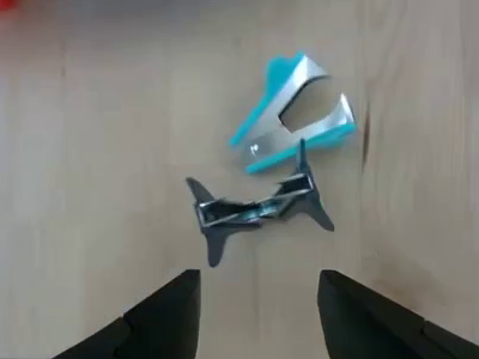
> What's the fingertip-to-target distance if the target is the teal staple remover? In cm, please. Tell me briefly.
The separation between the fingertips and the teal staple remover measures 9.5 cm.
